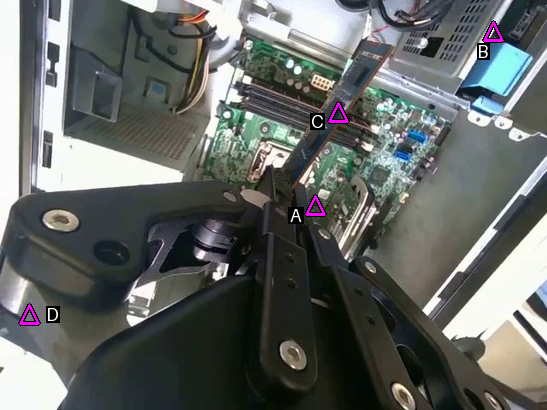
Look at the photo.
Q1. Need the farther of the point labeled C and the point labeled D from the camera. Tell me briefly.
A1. The point labeled C, by depth.

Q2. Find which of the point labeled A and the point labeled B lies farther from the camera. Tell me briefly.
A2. The point labeled A, it's more distant.

